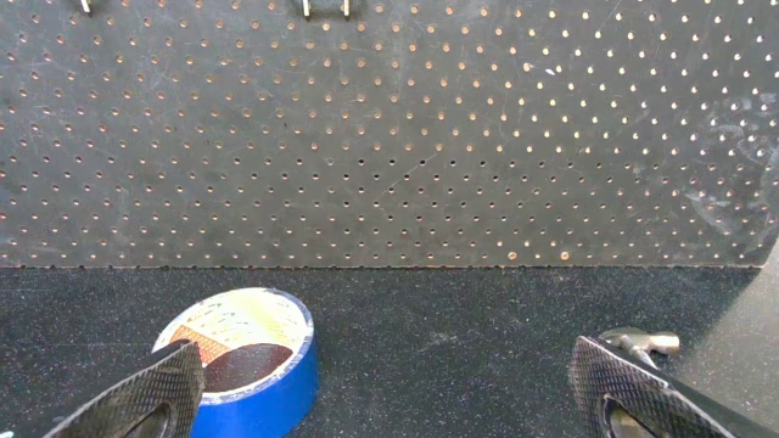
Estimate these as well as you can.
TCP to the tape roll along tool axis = 140 mm
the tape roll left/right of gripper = left
